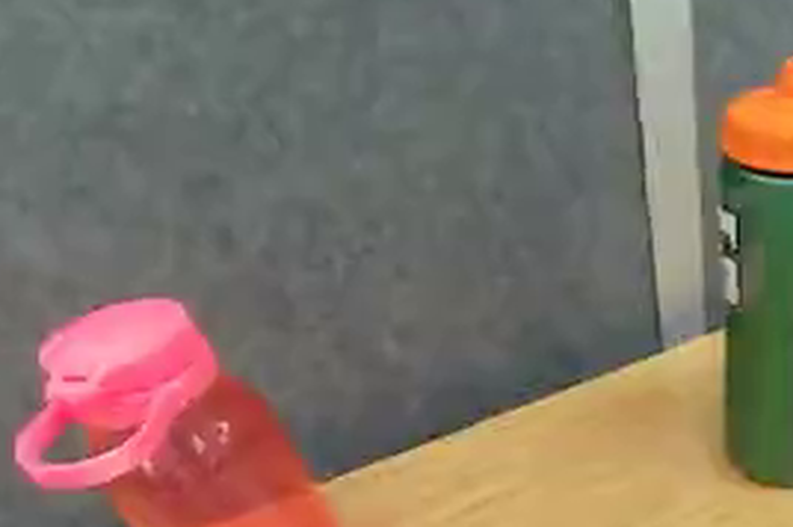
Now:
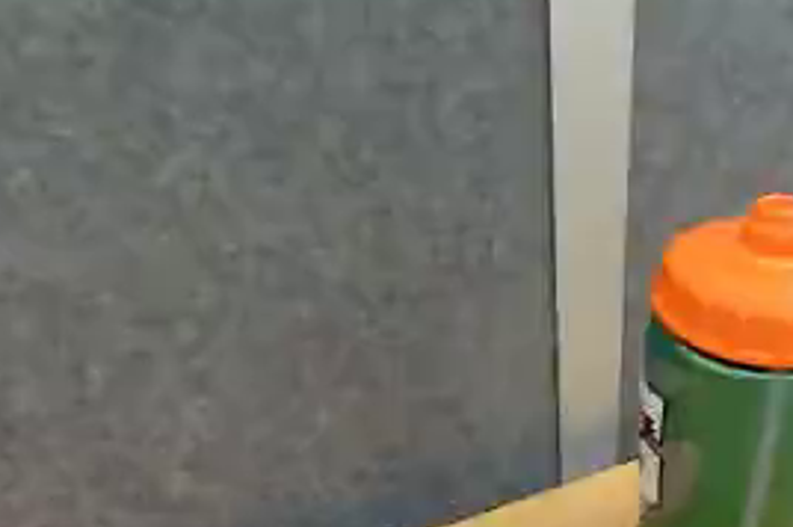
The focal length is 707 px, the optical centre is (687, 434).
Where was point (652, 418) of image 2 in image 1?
[729, 234]
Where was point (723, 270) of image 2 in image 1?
[767, 111]
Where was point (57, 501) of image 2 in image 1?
[313, 366]
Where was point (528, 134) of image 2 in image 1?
[615, 58]
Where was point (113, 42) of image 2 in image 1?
[341, 19]
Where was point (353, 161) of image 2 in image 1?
[494, 92]
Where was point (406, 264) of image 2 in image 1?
[534, 172]
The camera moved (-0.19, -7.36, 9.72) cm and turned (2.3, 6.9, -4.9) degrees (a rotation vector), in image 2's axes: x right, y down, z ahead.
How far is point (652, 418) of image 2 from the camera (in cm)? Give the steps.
In image 1: (729, 234)
Lens distortion: small
Corrected for the turn = (729, 234) rotated by (-2.3, -6.9, 4.9) degrees = (659, 265)
Shift in y = 265 - 418 = -153 px
Pixels from centre = 265 - 434 = -169 px
Depth = (focal length * move down - pixels from centre * move ahead) / shift = (707 * (-7.36) - (-169) * 9.72) / (-153) = (-5203.52 - (-1642.68)) / (-153) = -3560.84 / (-153) = 23.3 cm
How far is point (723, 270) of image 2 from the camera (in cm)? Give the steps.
In image 1: (767, 111)
Lens distortion: small
Corrected for the turn = (767, 111) rotated by (-2.3, -6.9, 4.9) degrees = (706, 151)
Shift in y = 151 - 270 = -119 px
Pixels from centre = 151 - 434 = -283 px
Depth = (focal length * move down - pixels from centre * move ahead) / shift = (707 * (-7.36) - (-283) * 9.72) / (-119) = (-5203.52 - (-2750.76)) / (-119) = -2452.76 / (-119) = 20.6 cm
